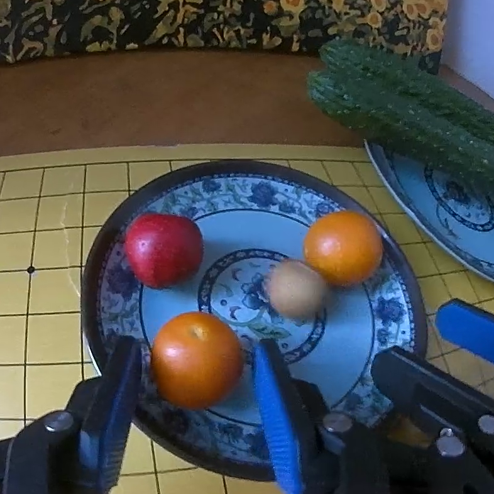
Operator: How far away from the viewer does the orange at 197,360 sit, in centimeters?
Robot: around 11.1 cm
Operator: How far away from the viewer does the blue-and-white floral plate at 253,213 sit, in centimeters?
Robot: around 19.0 cm
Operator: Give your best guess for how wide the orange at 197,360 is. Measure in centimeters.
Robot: around 2.9 cm
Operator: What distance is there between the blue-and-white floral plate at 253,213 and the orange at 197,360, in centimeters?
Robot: around 9.8 cm
